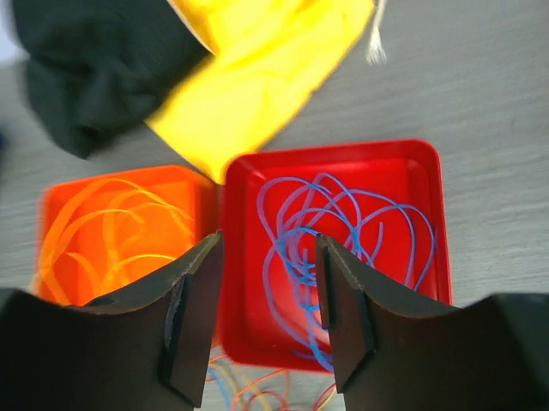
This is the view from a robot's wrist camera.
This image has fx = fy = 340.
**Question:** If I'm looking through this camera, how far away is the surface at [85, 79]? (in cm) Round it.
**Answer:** Close to 35 cm.

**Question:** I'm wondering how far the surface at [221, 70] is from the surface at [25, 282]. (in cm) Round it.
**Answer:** My estimate is 36 cm.

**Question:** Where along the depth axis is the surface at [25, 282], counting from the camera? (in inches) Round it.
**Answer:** The depth is 17 in.

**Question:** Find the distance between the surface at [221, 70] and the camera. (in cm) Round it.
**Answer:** I'd estimate 34 cm.

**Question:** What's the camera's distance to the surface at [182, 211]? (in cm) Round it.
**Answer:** Somewhere near 37 cm.

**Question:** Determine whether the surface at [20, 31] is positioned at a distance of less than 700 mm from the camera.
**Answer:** Yes

